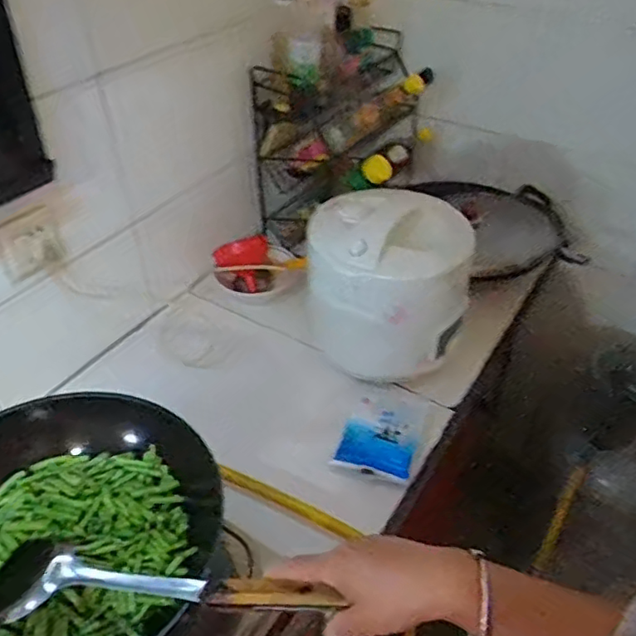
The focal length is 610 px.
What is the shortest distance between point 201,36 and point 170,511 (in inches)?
33.37

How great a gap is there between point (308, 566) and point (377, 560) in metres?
0.063

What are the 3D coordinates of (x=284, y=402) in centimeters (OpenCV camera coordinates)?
(-5.5, 13.7, 99.2)

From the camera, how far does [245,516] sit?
795 millimetres

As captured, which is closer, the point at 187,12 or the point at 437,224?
the point at 437,224

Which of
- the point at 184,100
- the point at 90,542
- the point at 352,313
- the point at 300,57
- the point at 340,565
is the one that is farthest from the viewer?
the point at 184,100

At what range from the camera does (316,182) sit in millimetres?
1213

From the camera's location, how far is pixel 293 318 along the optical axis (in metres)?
1.113

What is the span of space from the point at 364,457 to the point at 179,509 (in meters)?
0.303

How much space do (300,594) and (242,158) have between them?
0.921 meters

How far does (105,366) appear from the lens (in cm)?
102.7

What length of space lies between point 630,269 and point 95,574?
1.091 metres

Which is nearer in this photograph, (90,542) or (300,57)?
(90,542)

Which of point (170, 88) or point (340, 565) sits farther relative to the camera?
point (170, 88)

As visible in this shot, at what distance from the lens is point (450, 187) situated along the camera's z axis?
1326 mm

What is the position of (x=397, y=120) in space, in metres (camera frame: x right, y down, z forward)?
(0.171, -0.425, 1.311)

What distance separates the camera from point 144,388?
3.327 feet

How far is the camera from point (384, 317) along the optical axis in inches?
34.79

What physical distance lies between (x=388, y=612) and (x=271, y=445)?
48.1cm

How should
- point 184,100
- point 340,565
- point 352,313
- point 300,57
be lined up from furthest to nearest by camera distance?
point 184,100 → point 300,57 → point 352,313 → point 340,565

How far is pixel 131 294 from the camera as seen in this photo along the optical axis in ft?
3.541

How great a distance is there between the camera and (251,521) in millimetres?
792

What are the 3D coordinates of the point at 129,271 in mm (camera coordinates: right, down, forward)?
(-331, -83, 1072)
